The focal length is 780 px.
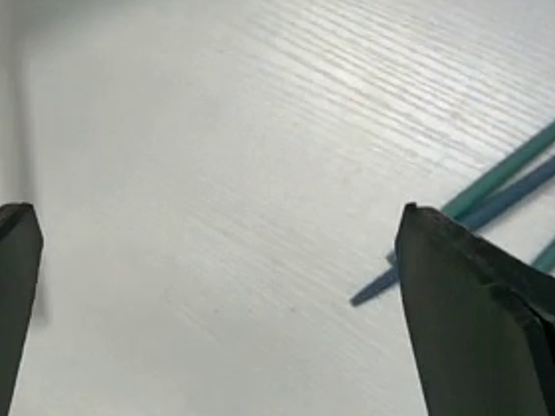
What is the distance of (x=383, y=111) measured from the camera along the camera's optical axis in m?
0.39

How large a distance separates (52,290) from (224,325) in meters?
0.10

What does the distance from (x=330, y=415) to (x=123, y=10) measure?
25.2 cm

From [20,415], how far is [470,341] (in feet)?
1.17

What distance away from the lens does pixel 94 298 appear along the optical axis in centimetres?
41.6

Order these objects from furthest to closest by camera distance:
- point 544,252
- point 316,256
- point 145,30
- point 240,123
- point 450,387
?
1. point 145,30
2. point 240,123
3. point 316,256
4. point 544,252
5. point 450,387

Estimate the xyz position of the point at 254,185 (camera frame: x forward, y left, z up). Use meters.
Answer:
(0.402, 0.012, 0.012)

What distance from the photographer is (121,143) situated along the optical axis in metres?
0.43

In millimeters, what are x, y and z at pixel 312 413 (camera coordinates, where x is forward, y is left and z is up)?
(371, -15, -92)

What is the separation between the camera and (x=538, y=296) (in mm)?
99

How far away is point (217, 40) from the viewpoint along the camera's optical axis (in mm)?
427

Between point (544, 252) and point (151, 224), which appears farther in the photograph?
point (151, 224)

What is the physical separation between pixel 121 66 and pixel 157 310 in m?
0.14

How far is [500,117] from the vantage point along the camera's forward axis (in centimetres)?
37.2

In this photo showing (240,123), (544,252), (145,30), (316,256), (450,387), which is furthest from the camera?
(145,30)

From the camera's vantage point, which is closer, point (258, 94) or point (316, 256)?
point (316, 256)

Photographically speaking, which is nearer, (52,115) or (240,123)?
(240,123)

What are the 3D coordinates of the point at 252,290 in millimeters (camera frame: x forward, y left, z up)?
(390, 13, -39)

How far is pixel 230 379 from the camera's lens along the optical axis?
38.5 centimetres

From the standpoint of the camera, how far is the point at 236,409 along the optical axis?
0.38 metres

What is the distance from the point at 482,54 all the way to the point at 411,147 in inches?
2.24

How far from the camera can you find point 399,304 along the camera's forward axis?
369mm

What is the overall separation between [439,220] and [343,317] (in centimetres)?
24.7
